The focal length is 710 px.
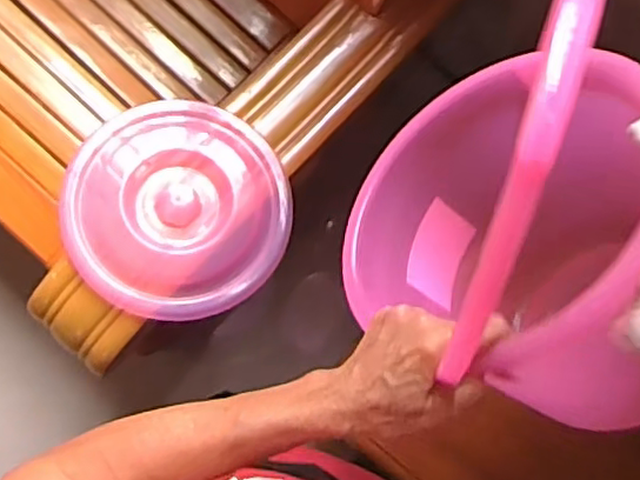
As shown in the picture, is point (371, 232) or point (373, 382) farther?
point (371, 232)

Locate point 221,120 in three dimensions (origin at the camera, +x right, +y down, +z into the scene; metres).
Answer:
(-0.118, -0.143, 0.846)

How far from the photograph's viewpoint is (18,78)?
106.1 cm

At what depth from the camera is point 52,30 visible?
1.088 metres

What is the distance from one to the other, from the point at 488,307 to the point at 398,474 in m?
0.621

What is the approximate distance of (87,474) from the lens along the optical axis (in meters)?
0.403

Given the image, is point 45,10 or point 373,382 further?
point 45,10

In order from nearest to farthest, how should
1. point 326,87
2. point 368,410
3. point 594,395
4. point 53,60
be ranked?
point 368,410 < point 594,395 < point 326,87 < point 53,60

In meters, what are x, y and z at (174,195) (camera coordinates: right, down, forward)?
(-0.165, -0.050, 0.804)

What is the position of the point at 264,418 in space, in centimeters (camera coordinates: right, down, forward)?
(-3.4, 10.8, 42.8)

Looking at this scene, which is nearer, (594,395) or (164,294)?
(594,395)

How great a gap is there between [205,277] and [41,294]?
0.190 m

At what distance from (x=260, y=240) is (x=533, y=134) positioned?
50.4 centimetres

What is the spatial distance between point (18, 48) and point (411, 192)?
75.6cm

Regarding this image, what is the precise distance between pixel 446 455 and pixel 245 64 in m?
0.663

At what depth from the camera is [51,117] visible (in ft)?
3.486

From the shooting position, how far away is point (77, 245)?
771 mm

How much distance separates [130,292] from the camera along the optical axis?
0.768 meters

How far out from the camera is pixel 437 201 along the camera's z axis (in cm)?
60.4

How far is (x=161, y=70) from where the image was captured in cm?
112.0

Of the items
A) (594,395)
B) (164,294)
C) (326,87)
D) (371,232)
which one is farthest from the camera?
(326,87)

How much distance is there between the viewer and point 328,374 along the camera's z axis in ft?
1.479

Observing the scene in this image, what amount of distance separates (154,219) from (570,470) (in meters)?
0.575
